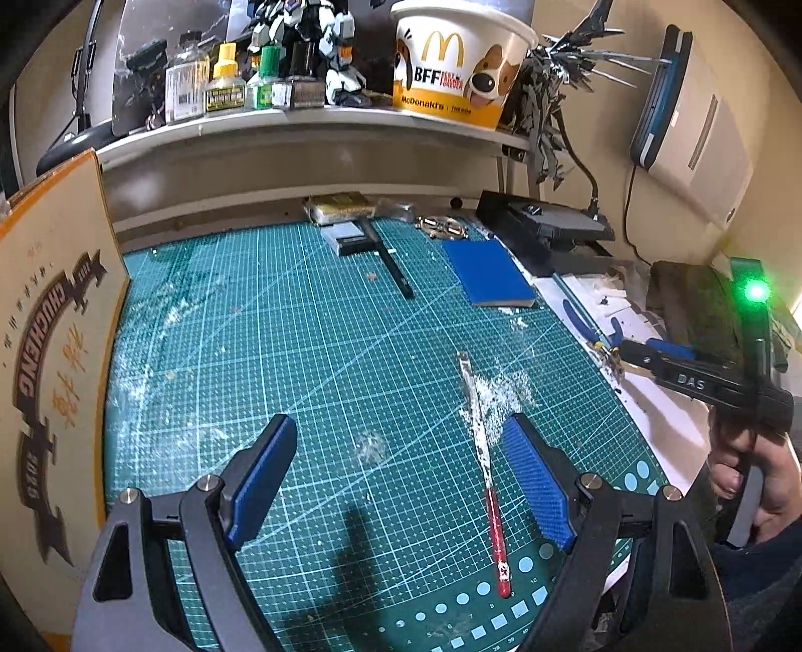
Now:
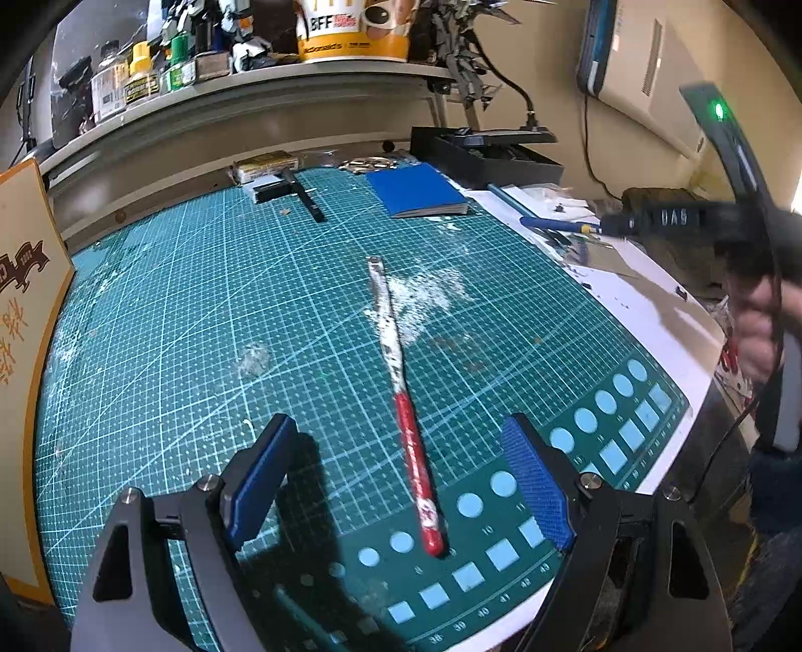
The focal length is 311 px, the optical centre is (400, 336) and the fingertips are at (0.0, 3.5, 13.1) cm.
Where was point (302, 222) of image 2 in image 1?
[391, 295]
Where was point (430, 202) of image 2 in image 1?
[505, 297]
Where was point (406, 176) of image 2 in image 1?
[483, 257]
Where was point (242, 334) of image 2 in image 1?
[355, 420]
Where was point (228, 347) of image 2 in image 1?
[343, 431]
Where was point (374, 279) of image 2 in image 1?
[465, 379]
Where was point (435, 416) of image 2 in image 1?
[509, 504]
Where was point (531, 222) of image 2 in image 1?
[586, 332]
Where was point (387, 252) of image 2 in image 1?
[472, 348]
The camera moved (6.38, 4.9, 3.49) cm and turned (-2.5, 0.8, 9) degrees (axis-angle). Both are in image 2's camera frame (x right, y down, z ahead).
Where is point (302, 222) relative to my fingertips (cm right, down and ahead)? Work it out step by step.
Match in image 1: (391, 295)
Lens distortion: too large to triangulate
Depth by eye ≈ 23.8 cm
Right of the camera ≈ -8.2 cm
Down from the camera ≈ -9.5 cm
Offset = (right, down, depth) − fingertips = (-8.2, -9.5, 23.8) − (0.0, 3.5, 13.1) = (-8.2, -13.0, 10.7) cm
Between the fingers? no
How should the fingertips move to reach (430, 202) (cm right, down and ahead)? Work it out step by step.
Match in image 1: (505, 297)
Lens distortion: too large to triangulate
Depth by eye ≈ 25.8 cm
Right of the camera ≈ 2.7 cm
Down from the camera ≈ -11.9 cm
Offset = (right, down, depth) − fingertips = (2.7, -11.9, 25.8) − (0.0, 3.5, 13.1) = (2.7, -15.4, 12.7) cm
Between the fingers? no
